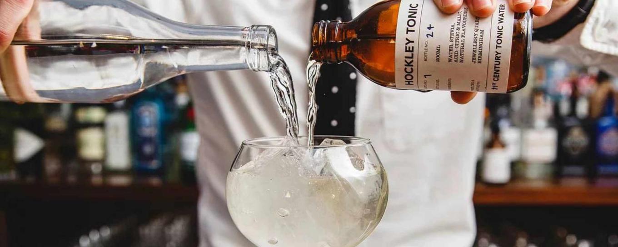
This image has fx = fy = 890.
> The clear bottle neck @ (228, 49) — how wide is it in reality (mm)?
29 mm
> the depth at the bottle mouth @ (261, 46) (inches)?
23.2 in
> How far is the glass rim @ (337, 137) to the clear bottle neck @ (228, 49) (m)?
0.095 m
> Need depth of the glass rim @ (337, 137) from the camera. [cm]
60.4 cm
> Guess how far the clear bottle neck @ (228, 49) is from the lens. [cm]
59.8 cm
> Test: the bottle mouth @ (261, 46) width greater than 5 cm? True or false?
false
